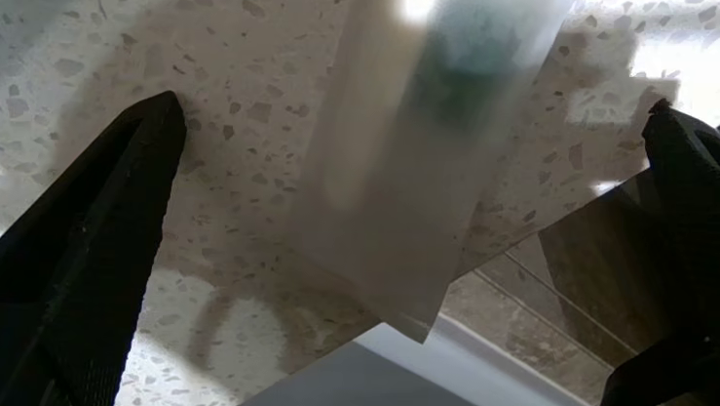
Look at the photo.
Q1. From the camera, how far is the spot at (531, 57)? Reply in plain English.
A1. About 12.7 cm from the camera.

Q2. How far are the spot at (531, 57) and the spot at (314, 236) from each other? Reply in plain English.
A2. My estimate is 7.0 cm.

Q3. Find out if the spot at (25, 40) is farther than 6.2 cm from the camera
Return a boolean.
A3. true

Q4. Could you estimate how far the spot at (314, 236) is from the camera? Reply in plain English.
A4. The camera is 16.2 cm from the spot at (314, 236).

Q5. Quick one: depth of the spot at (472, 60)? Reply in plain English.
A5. Its depth is about 12.7 cm.

